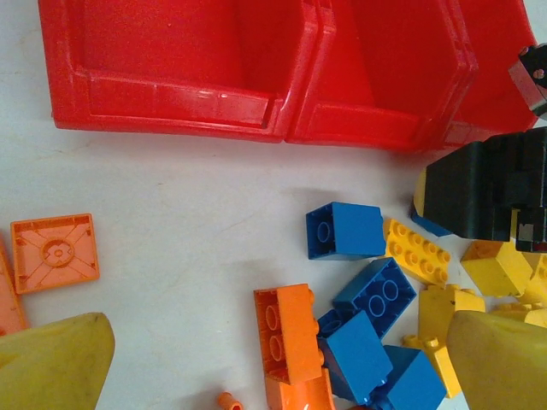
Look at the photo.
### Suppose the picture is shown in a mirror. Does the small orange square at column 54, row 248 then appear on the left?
no

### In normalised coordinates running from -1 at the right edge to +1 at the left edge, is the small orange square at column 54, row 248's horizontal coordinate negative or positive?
positive

